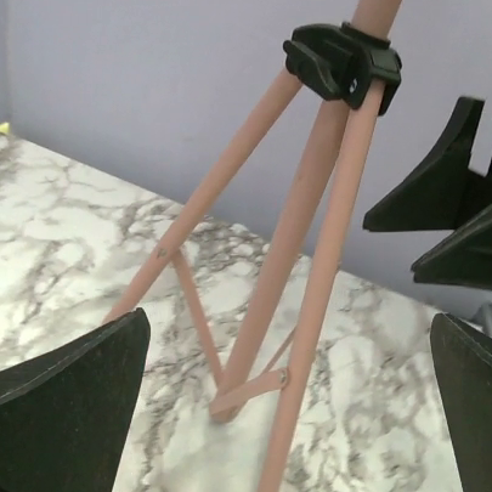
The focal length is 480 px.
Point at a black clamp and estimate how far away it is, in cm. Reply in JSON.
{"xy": [337, 61], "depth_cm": 21.7}
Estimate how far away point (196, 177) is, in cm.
68.1
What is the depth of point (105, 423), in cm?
11.8
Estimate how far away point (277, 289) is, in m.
0.31
